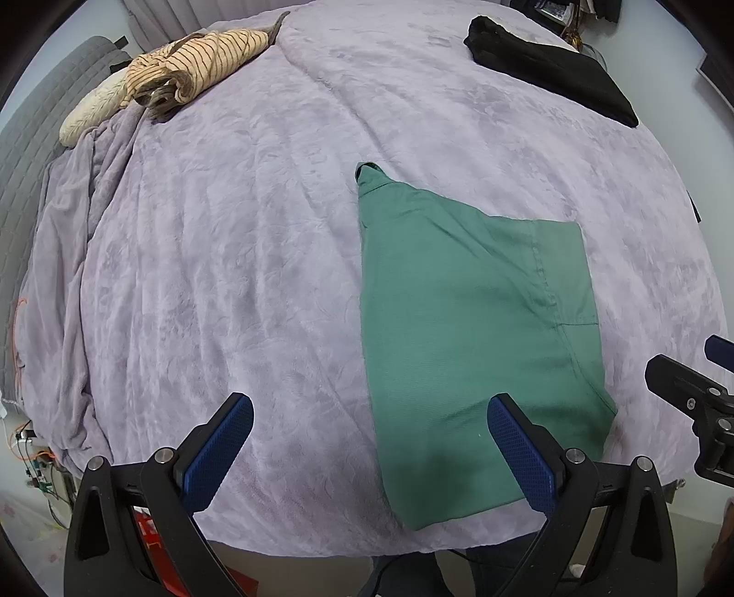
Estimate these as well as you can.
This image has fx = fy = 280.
Depth of point x=156, y=228 from the viewer?
A) 258 mm
B) 409 mm
B
Need depth of point x=573, y=367 from the camera.
A) 214 mm
B) 130 mm
A
Depth estimate for point x=482, y=500, please.
A) 22 mm
B) 197 mm
C) 45 mm
D) 95 mm
B
Tell me: point x=481, y=197 or point x=425, y=342, which is nearer the camera?
A) point x=425, y=342
B) point x=481, y=197
A
Is point x=558, y=425 less than 390 mm away from where the picture was taken?
A) Yes
B) No
A
